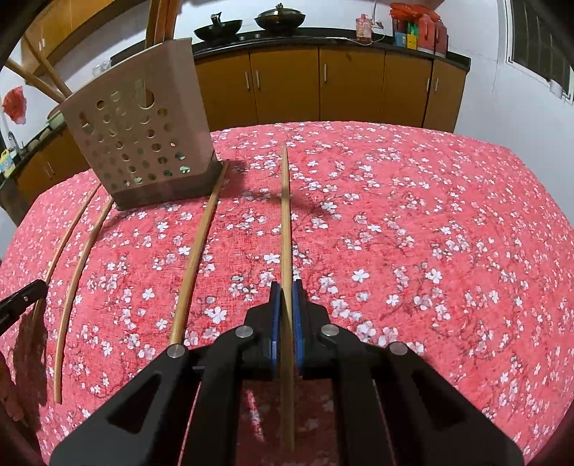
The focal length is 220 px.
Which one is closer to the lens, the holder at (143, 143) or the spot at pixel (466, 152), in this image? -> the holder at (143, 143)
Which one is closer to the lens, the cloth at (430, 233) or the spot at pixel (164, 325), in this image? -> the spot at pixel (164, 325)
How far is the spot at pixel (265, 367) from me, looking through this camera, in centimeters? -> 6.2 cm
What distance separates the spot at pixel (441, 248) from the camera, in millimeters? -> 139 mm
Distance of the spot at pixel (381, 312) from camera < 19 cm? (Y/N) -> Y
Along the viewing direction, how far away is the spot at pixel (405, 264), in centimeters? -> 13.5 cm
